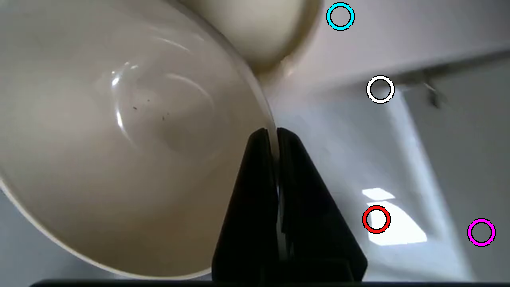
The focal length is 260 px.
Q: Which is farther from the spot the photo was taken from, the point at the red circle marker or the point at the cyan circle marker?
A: point at the red circle marker
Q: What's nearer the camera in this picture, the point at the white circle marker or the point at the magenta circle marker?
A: point at the magenta circle marker
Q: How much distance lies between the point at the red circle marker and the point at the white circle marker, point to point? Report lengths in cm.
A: 32.0
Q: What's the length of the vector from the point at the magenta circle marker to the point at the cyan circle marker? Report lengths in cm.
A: 39.5
